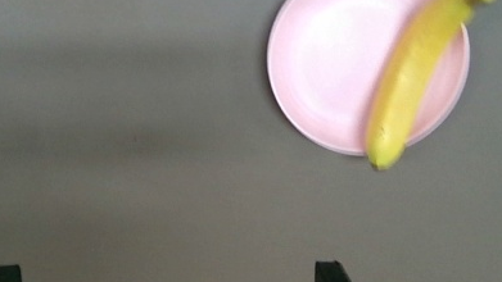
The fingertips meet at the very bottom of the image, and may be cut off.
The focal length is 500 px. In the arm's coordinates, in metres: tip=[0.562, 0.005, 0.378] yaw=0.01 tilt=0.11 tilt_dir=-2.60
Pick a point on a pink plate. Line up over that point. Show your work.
Pink plate: at (337, 24)
Where the gripper would land: (222, 85)
Gap right in the image ≈ 0.117 m
Gap up in the image ≈ 0.065 m
Image right, in the arm's axes = (cos(yaw), sin(yaw)) = (cos(0.01), sin(0.01)) = (1.000, 0.010)
Image up, in the arm's axes = (-sin(yaw), cos(yaw)) = (-0.010, 1.000)
Move = gap right × image right + gap up × image up = 0.117 × (1.000, 0.010) + 0.065 × (-0.010, 1.000) = (0.116, 0.066) m
Goal = tip + move = (0.562, 0.005) + (0.116, 0.066) = (0.678, 0.071) m
Distance to move = √(0.116² + 0.066²) = 0.133 m
Already lined up (within 0.02 m)? 0.133 ≥ 0.02, so no
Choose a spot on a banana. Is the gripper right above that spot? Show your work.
Banana: at (437, 23)
Where the gripper would land: (222, 85)
Gap right in the image ≈ 0.200 m
Gap up in the image ≈ 0.067 m
Image right, in the arm's axes = (cos(yaw), sin(yaw)) = (cos(0.01), sin(0.01)) = (1.000, 0.010)
Image up, in the arm's axes = (-sin(yaw), cos(yaw)) = (-0.010, 1.000)
Move = gap right × image right + gap up × image up = 0.200 × (1.000, 0.010) + 0.067 × (-0.010, 1.000) = (0.199, 0.069) m
Goal = tip + move = (0.562, 0.005) + (0.199, 0.069) = (0.761, 0.074) m
Distance to move = √(0.199² + 0.069²) = 0.211 m
Lined up (within 0.02 m)? 0.211 ≥ 0.02, so no
